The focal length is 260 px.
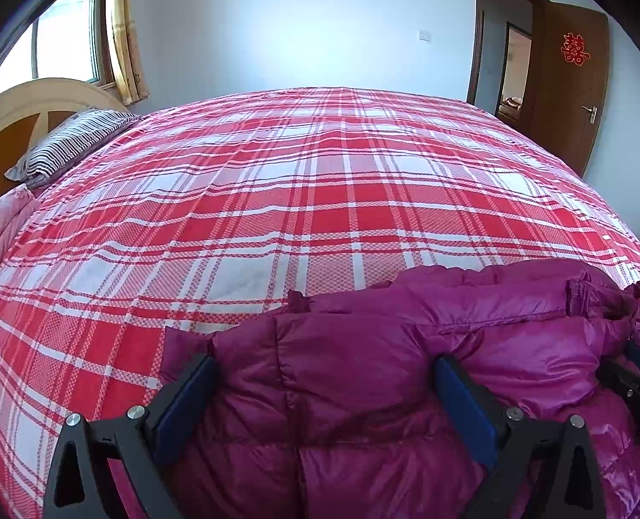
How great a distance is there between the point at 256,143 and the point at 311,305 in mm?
335

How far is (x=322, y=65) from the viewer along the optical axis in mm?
1525

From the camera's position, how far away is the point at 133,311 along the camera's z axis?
152 millimetres

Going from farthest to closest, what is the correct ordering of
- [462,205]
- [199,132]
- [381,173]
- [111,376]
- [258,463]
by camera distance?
[199,132] > [381,173] > [462,205] > [111,376] > [258,463]

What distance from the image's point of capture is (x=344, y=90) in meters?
0.853

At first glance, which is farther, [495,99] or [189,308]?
[495,99]

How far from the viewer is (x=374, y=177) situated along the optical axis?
27.0 cm

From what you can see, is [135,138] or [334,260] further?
[135,138]

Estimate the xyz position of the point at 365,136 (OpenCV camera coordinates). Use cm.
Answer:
(6.8, -18.9, 36.4)

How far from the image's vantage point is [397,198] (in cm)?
24.1

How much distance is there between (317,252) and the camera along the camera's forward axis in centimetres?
19.3

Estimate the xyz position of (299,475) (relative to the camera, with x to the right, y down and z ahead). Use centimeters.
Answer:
(-0.9, 8.7, 7.8)

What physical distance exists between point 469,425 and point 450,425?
0.026 metres

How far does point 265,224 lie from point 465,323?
0.171 m

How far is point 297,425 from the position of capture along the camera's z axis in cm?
9.0

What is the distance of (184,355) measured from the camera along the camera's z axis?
107mm

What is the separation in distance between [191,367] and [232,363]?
0.020 meters

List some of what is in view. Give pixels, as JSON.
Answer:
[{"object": "brown door", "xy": [576, 83]}, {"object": "cream headboard", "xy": [45, 100]}, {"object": "striped pillow", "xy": [73, 138]}]
